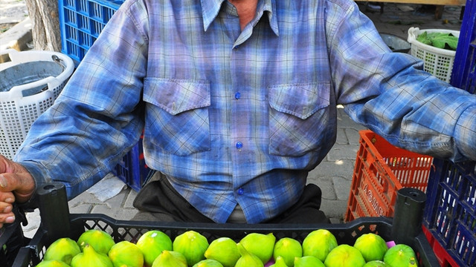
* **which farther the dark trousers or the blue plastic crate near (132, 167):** the blue plastic crate
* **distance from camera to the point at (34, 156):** 1.74 meters
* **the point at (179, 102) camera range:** 1.94 meters
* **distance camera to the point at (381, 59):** 1.87 meters
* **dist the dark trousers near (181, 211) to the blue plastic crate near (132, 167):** 0.92 meters
